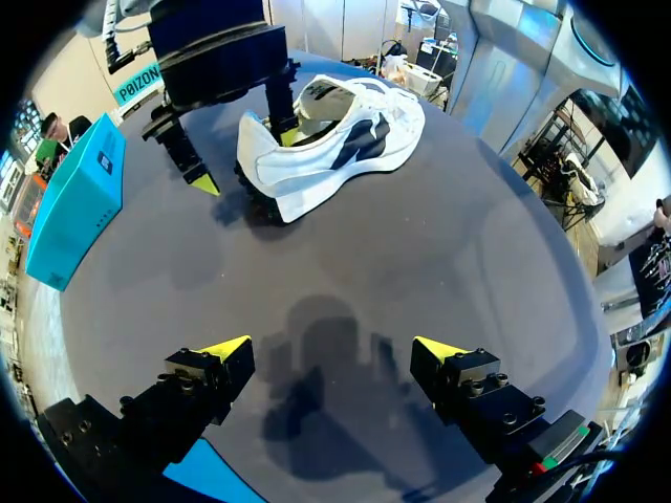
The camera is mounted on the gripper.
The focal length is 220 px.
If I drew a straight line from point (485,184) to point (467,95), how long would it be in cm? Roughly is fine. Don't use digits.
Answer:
Fifty-one centimetres.
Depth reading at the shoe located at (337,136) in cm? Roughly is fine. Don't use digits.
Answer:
Nineteen centimetres.
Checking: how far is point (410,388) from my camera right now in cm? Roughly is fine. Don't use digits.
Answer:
Eighteen centimetres.
